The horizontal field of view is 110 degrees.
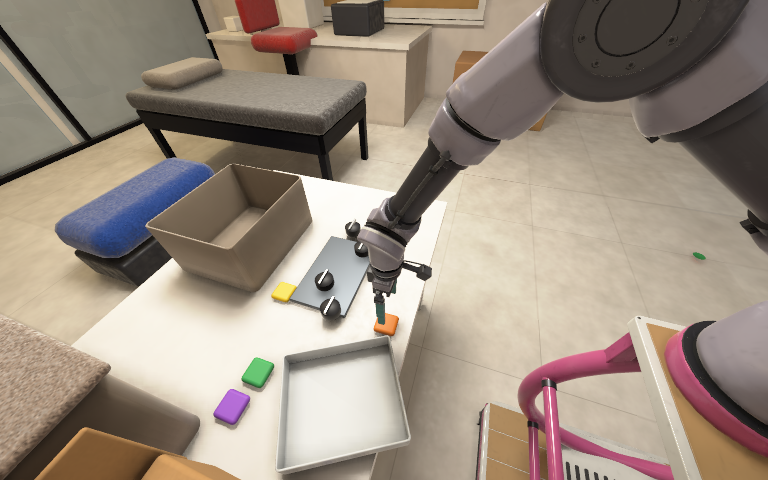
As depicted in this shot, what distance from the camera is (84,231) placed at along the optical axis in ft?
4.944

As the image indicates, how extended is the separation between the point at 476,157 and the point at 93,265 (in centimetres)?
243.3

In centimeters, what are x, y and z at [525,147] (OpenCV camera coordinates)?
(156.3, -102.2, 300.6)

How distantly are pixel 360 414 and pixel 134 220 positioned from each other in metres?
1.835

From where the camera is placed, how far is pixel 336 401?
0.621 metres

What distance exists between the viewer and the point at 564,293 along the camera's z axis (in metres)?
1.686

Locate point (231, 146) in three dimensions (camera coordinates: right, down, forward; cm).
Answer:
(-175.8, -107.8, 313.5)

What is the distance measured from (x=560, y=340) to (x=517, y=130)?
1.603 m

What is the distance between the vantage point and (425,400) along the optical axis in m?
1.287

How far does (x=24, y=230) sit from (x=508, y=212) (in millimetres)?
3903

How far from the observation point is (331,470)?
539 mm

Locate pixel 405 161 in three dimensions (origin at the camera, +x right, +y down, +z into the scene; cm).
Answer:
(22.4, -81.8, 283.6)

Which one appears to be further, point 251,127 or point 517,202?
point 517,202

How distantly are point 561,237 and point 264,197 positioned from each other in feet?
6.681

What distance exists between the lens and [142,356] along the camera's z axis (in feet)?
2.309

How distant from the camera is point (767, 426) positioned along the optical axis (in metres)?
0.340

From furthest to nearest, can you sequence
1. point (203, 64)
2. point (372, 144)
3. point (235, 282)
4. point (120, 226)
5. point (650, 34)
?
point (372, 144)
point (203, 64)
point (120, 226)
point (235, 282)
point (650, 34)

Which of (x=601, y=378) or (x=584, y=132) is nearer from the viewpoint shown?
(x=601, y=378)

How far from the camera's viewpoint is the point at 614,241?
1.988m

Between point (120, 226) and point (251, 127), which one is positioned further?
point (251, 127)

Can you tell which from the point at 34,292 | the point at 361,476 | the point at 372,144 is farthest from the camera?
the point at 372,144

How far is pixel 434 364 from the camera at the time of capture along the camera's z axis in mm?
1401

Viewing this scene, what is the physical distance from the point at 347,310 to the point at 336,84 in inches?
85.51
